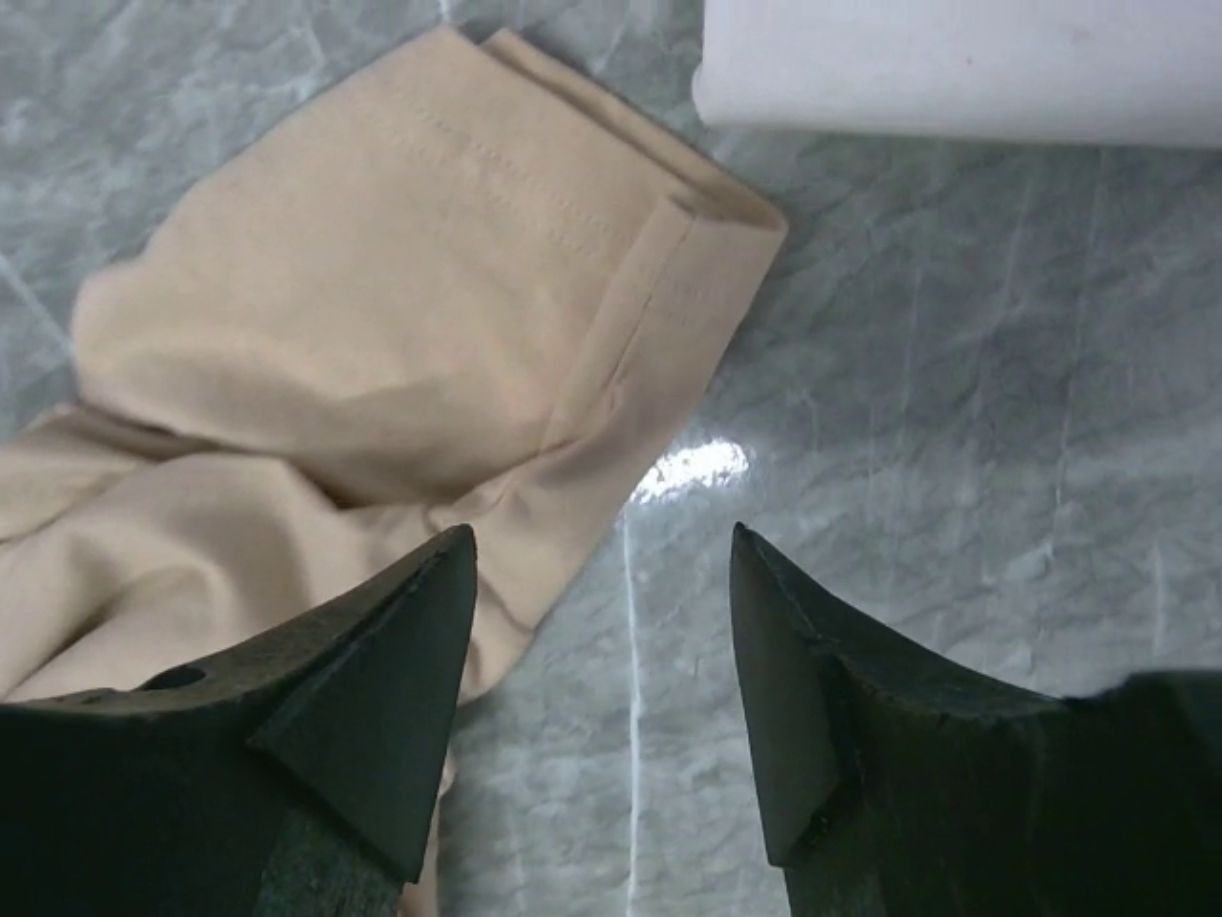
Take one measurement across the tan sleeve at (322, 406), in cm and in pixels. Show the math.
Real span: about 14.4 cm
Endpoints: (117, 264), (572, 580)
Span in pixels = sqrt((572 - 117)^2 + (580 - 264)^2) = 554 px
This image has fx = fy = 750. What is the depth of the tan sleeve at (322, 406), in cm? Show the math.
Distance = focal length * real span / span in pixels = 750 * 14.4 / 554 = 19.5 cm
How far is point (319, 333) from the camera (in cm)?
19.1
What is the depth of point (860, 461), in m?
0.171
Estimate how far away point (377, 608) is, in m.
0.101
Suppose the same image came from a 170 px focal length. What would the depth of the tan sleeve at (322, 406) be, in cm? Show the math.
Distance = focal length * real span / span in pixels = 170 * 14.4 / 554 = 4.4 cm
